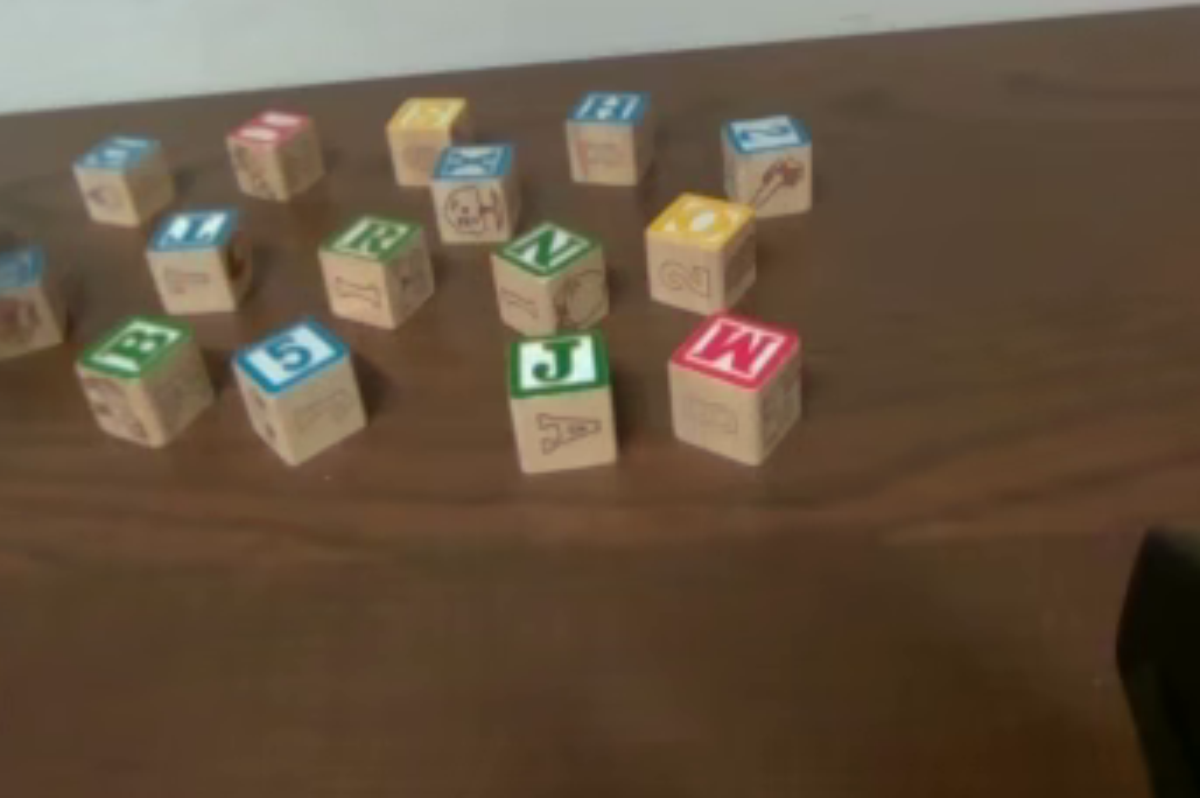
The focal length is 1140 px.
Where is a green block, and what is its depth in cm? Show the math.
Location: (558, 365)
Edges: (507, 372), (607, 357)
Size in the image = sqrt((607 - 507)**2 + (372 - 357)**2) = 101 px
Real size ~ 3.0 cm
Distance = focal length * real size / size in the image = 1140 * 3.0 / 101 = 33.9 cm
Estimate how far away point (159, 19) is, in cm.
61.6
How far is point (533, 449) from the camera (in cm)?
34.2
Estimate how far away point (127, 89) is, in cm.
64.1
